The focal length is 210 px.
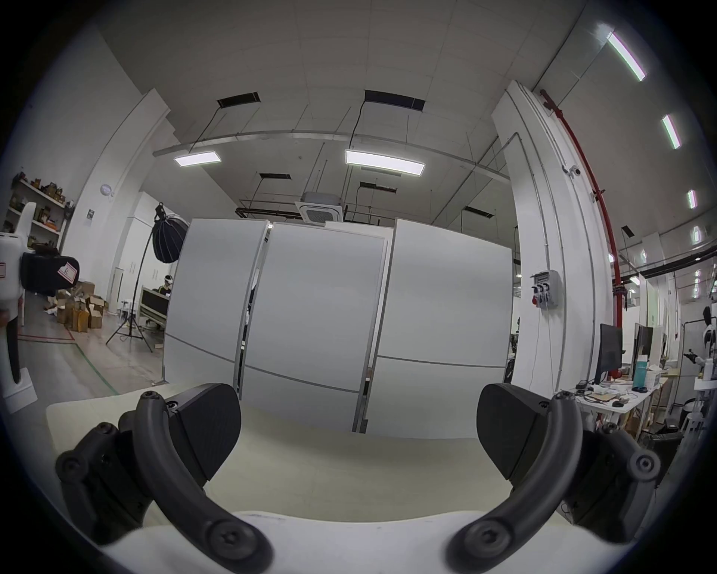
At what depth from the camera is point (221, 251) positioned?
1640mm

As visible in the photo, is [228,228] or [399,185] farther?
[399,185]

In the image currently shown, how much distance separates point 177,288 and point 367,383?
1974 millimetres

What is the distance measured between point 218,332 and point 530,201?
12.616 feet

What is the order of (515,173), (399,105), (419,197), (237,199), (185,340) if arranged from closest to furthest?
1. (185,340)
2. (515,173)
3. (399,105)
4. (419,197)
5. (237,199)

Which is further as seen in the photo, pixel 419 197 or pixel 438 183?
pixel 419 197

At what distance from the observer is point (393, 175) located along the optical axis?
5.915 metres

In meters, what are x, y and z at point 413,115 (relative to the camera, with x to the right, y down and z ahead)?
(1.202, -3.764, 3.563)

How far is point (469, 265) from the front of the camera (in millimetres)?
1647

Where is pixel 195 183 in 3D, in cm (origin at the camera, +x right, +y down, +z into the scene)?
(-605.9, -387.5, 574.7)

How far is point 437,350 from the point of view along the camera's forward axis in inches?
59.73

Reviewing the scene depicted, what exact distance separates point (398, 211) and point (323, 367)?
292.20 inches

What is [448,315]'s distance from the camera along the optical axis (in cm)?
156.7

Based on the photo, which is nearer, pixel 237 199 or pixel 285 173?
pixel 285 173

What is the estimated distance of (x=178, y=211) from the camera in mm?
5257

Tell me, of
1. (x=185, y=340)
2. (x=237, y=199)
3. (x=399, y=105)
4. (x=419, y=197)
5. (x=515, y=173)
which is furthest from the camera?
(x=237, y=199)

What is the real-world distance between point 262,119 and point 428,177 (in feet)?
16.296

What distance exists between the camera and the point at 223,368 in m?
1.467

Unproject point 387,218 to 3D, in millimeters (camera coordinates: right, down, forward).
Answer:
(1136, -2686, 7982)

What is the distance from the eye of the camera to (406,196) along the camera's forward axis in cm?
682.7

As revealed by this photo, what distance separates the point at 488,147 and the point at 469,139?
1.807 ft

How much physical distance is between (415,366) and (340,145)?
5800 millimetres

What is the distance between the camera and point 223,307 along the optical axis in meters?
1.556
